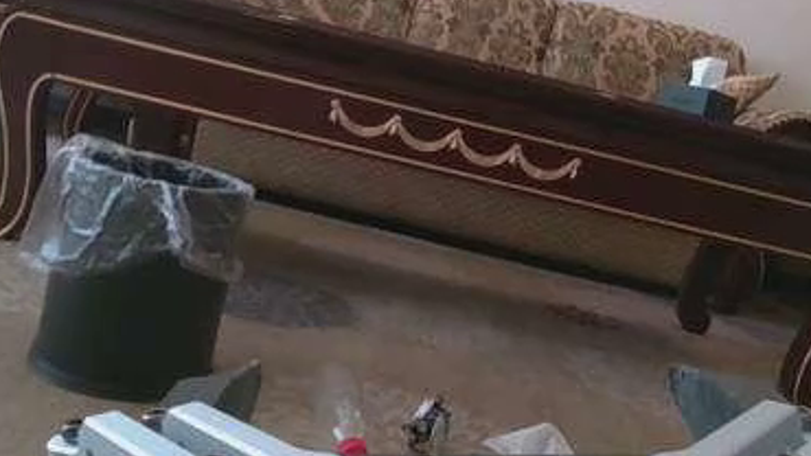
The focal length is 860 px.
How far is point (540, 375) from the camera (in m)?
1.496
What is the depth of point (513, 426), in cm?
121.1
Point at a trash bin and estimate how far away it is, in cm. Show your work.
Position in the image: (132, 231)
Opposite edges: (22, 247), (223, 300)
Apparent size = √((223 − 22)² + (300 − 247)²) = 208 px
True size ≈ 24.5 cm
Depth = focal length × true size / apparent size = 860 × 24.5 / 208 = 101.3 cm
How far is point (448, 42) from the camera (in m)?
3.143
